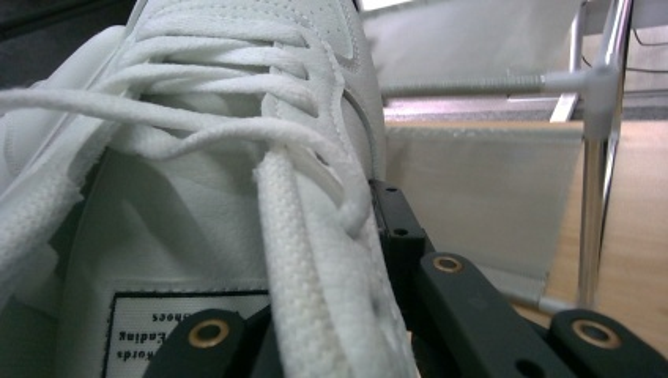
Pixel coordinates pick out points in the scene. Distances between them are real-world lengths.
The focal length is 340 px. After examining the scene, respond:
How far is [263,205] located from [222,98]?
0.04 meters

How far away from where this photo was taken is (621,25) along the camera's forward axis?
200 mm

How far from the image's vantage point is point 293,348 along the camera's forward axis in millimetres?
50

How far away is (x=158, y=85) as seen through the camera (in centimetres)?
9.1

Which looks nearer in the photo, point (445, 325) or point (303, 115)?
point (445, 325)

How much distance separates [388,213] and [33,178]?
8.4cm

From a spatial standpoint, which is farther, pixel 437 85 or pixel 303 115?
pixel 437 85

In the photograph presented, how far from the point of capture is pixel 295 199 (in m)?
0.07

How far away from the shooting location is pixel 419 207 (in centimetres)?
41.8

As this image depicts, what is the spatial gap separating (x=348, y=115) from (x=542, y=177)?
14.18 inches

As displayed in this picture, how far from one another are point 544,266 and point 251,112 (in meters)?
0.31

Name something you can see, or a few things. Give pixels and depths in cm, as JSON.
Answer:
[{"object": "sneaker", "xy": [237, 158], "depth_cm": 9.5}]

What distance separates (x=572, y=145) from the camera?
1.355 ft

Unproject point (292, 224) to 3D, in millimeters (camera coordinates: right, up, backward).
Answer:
(-8, -7, -64)

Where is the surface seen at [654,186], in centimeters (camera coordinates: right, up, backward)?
(31.5, 0.2, -33.3)

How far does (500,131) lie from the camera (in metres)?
0.48

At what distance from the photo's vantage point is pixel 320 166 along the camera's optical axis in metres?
0.08

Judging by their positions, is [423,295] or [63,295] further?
[63,295]
